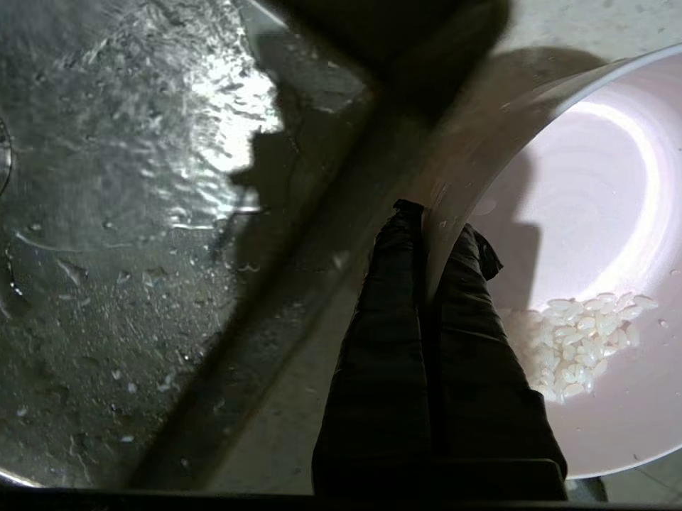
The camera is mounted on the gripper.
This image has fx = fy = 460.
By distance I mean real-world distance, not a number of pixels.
Pixel (609, 272) lies at a distance from pixel (315, 297) of about one hundred sixteen millimetres.
Of pixel (667, 94) and pixel (462, 104), nearest the camera position is pixel (667, 94).
Pixel (523, 40) has a depth from the camera of one hundred seventy-three millimetres.
From pixel (462, 104) to pixel (636, 305) it is one hundred millimetres.
From the viewpoint of this photo, pixel (609, 272) is one hundred sixty-eight millimetres away.
The camera is separated from pixel (617, 321) by one hundred sixty-six millimetres.
